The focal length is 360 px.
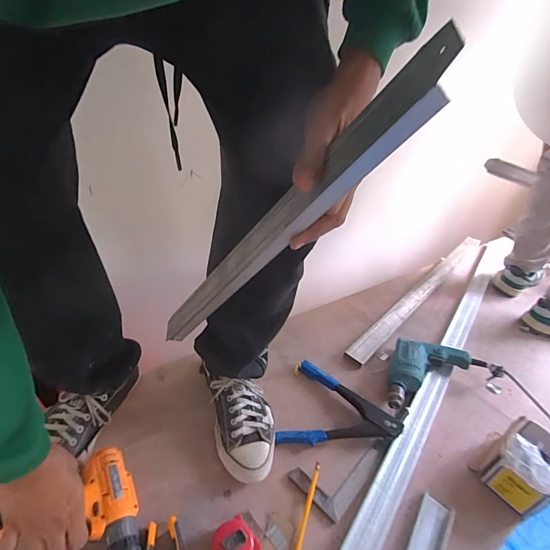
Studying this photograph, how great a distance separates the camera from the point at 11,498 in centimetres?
42.5

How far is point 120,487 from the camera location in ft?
1.770

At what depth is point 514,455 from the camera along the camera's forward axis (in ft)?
2.128

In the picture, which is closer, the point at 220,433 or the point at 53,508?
the point at 53,508

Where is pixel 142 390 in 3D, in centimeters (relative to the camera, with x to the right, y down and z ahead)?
(-27.3, 23.7, 73.6)

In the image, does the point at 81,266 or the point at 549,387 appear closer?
the point at 81,266

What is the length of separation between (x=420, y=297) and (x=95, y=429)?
2.972 ft

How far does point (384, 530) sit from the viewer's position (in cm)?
56.7

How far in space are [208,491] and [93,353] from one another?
0.298m

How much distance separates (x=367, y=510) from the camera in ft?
1.930

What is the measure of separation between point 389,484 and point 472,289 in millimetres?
775

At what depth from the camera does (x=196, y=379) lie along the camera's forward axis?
0.764 metres

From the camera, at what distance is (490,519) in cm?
63.3

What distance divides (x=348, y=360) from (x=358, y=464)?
24.1cm

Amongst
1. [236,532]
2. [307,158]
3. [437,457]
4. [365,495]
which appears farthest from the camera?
[437,457]

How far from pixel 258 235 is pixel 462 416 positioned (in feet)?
2.188

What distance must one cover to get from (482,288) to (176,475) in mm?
1073

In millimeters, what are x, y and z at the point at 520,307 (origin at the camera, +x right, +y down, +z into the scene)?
(759, 100, 1134)

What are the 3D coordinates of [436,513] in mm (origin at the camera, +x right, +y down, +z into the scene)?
(272, 403, 609)

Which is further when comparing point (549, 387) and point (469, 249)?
point (469, 249)

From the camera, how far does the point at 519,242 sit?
3.838 feet

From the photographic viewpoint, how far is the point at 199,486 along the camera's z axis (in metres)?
0.603

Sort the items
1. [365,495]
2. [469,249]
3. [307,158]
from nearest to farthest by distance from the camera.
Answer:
[307,158] < [365,495] < [469,249]
